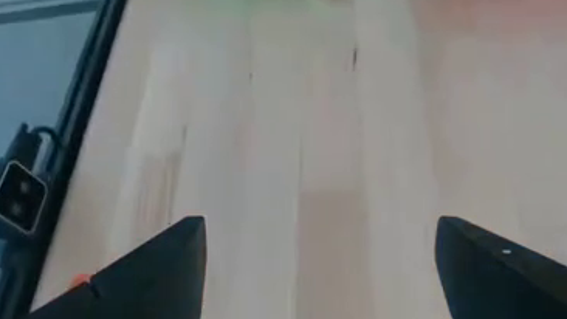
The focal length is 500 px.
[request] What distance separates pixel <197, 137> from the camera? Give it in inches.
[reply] 15.8 inches, roughly.
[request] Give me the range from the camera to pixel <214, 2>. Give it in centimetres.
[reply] The camera is 49.1 centimetres from pixel <214, 2>.
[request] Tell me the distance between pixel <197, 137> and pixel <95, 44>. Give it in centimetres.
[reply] It's about 17.5 centimetres.
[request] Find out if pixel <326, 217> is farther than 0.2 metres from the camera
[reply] yes
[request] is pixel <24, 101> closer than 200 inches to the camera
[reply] yes
